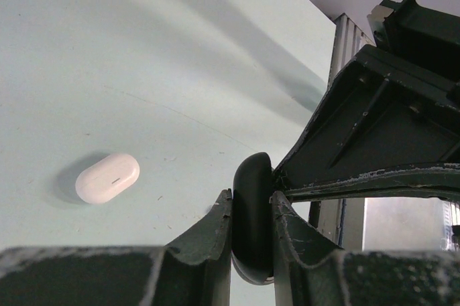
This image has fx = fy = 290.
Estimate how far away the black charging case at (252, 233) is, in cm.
13.9
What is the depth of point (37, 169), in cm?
28.7
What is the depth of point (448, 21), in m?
0.11
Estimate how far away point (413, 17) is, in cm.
11.4
